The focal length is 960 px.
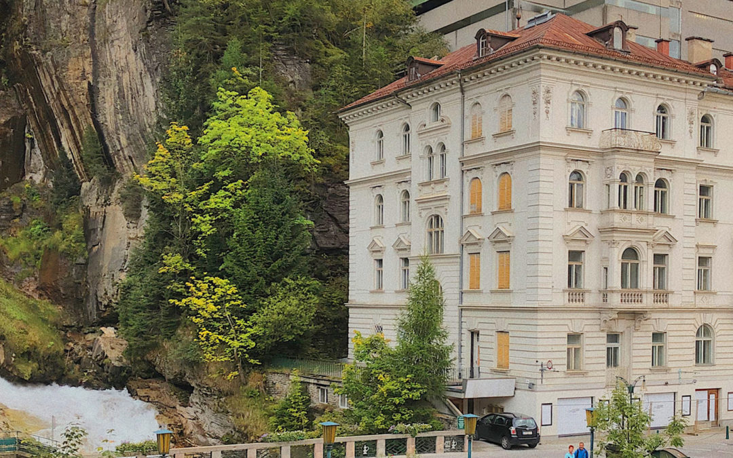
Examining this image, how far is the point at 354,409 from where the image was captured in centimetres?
4016

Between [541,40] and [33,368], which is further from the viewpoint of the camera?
[33,368]

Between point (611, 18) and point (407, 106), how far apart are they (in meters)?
20.3

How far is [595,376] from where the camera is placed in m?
40.1

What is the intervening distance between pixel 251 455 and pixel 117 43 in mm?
41198

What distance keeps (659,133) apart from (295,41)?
28.5 meters

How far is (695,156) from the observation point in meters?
43.5

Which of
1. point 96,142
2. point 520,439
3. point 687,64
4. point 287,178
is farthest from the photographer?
point 96,142

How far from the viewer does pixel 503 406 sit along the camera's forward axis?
39844 millimetres

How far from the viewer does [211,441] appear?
50375mm

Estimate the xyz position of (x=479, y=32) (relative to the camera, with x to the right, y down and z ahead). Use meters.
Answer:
(5.10, -8.88, 43.50)

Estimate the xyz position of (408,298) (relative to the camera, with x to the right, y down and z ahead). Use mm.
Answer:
(1823, 3023, 42125)

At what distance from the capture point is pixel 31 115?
72.2m

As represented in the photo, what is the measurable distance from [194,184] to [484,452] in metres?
27.0

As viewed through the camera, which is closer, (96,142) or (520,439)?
(520,439)

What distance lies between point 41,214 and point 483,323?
4281 cm

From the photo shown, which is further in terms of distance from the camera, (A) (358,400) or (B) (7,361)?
(B) (7,361)

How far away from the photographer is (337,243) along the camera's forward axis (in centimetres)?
5947

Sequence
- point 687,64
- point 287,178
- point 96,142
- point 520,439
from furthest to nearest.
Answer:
point 96,142, point 287,178, point 687,64, point 520,439

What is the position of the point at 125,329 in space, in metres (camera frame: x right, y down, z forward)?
(-14.46, 6.02, 57.81)

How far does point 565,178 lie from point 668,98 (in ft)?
22.4

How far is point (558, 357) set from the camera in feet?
128

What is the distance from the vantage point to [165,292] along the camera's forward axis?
5559 centimetres
